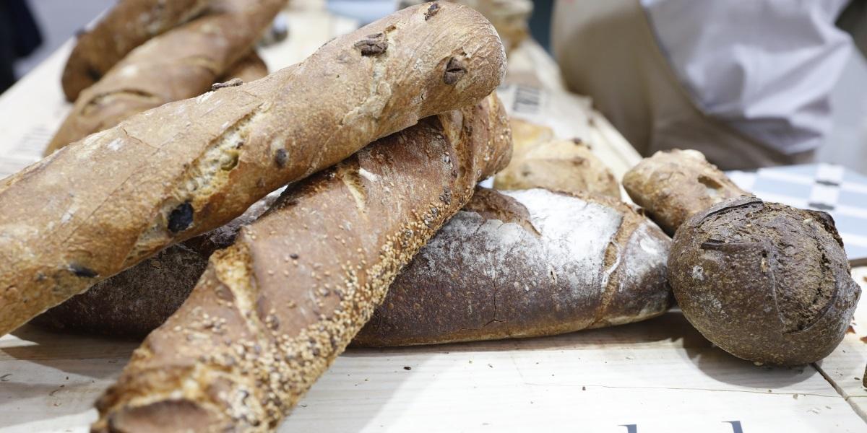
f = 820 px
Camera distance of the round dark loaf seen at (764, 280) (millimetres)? 416 millimeters.
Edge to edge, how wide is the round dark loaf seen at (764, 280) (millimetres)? 100 millimeters.
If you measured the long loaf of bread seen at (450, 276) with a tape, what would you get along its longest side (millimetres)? 351 millimeters.
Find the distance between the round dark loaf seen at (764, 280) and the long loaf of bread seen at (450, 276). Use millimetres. 162 millimeters.
